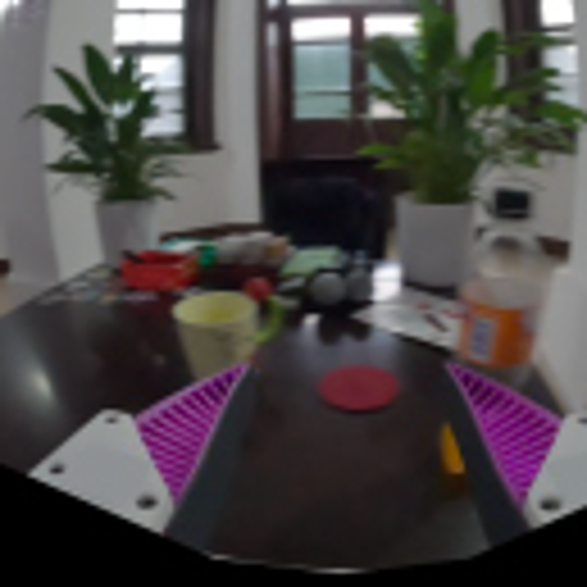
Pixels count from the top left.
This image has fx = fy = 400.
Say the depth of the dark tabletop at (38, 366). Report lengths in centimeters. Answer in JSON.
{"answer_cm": 48.9}

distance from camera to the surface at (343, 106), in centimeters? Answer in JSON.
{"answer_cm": 333.6}

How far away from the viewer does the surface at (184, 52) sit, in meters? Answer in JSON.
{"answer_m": 2.971}

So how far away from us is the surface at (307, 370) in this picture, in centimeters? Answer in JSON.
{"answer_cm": 50.8}

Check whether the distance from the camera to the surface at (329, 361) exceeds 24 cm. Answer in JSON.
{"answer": true}

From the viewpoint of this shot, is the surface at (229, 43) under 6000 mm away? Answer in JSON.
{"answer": true}

